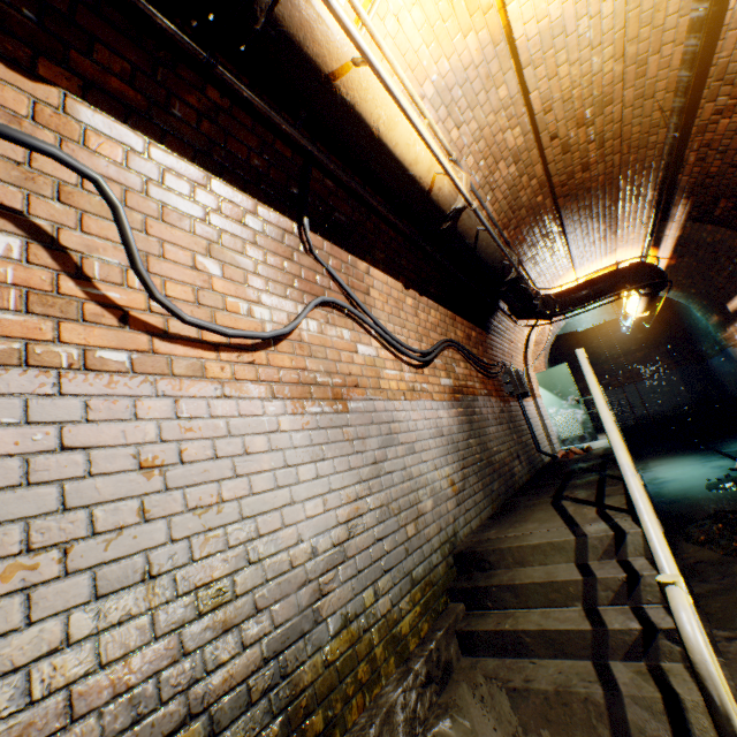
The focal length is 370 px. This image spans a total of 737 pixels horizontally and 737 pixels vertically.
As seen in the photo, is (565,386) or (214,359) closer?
(214,359)

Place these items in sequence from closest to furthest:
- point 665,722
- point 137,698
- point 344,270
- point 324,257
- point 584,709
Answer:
point 137,698 → point 665,722 → point 584,709 → point 324,257 → point 344,270

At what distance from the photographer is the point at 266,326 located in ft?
6.95

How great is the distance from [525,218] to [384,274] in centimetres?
338

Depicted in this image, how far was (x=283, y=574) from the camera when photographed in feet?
5.52

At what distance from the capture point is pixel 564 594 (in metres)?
2.35

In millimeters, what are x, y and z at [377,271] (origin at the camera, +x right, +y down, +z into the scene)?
(79, -886, 3355)

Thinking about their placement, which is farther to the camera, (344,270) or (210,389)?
(344,270)

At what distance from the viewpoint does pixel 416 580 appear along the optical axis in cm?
249

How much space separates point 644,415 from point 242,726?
1727 centimetres

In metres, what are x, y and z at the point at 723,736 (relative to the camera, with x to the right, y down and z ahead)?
(0.83, 0.85, 0.86)

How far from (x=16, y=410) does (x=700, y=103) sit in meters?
6.30

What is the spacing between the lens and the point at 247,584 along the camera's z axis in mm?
1524

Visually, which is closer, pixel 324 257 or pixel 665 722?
pixel 665 722

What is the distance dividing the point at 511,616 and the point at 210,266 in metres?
2.82

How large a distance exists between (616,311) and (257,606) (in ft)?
42.8

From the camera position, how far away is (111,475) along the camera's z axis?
1.26m

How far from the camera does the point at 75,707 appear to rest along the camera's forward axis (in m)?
1.01

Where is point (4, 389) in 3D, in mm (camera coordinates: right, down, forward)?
(-1099, 64, 1111)

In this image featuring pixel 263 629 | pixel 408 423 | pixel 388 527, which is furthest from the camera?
pixel 408 423

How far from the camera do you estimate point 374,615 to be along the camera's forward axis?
2.06 m

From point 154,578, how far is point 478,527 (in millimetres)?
3045

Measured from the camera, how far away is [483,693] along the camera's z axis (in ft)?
6.75
